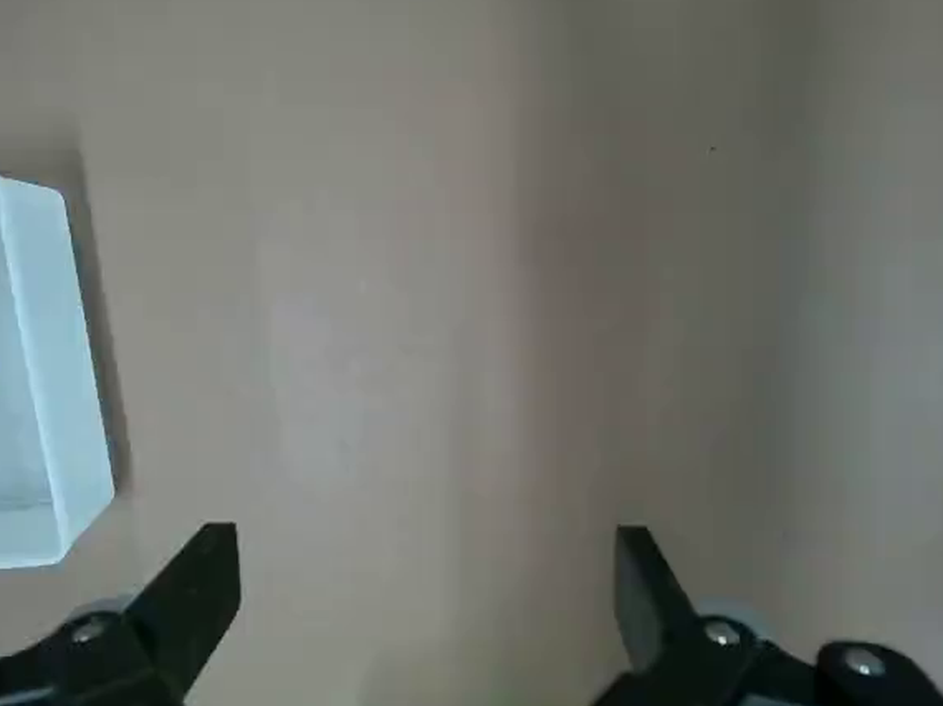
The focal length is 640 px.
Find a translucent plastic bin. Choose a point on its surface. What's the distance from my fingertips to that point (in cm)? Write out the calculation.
Where the fingertips would meet: at (430, 536), depth ≈ 15.6 cm
Translucent plastic bin: at (22, 475), depth ≈ 61.7 cm
Ahead = object depth - fingertip depth = 61.7 - 15.6 = 46.1 cm
Right of the fingertips ≈ -42.0 cm
Down from the fingertips ≈ 9.2 cm
Distance = √(ahead² + right² + down²) = √(46.1² + (-42.0)² + 9.2²) = 63.0 cm
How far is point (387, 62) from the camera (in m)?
0.573
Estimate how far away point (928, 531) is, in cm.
65.4
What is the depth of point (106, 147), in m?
0.577
